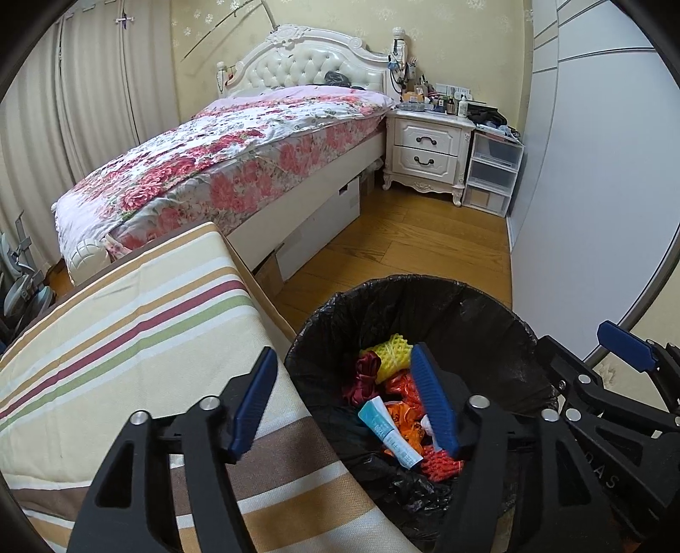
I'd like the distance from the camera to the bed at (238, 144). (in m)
Somewhere near 0.613 m.
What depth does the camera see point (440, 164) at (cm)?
About 139.7 cm from the camera.
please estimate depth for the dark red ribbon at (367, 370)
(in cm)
I'd say 28.7 cm.
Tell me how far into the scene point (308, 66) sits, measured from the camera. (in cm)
Roughly 151.9 cm from the viewpoint.
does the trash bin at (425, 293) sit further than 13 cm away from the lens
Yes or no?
Yes.
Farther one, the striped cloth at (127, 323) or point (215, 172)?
That's point (215, 172).
